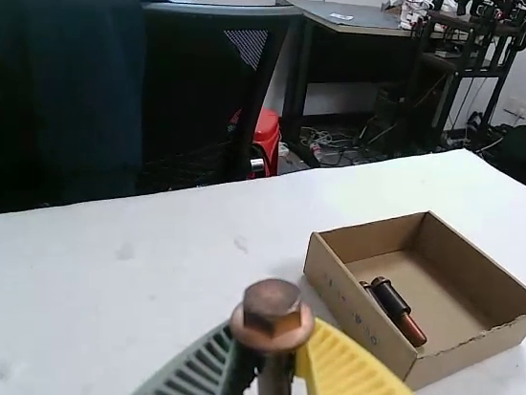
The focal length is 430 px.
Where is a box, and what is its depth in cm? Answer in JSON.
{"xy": [473, 311], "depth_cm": 41.5}
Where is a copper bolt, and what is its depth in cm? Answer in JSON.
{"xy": [272, 322], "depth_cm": 11.2}
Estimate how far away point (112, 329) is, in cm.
34.2
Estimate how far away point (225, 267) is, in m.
0.42
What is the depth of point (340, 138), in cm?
248.9
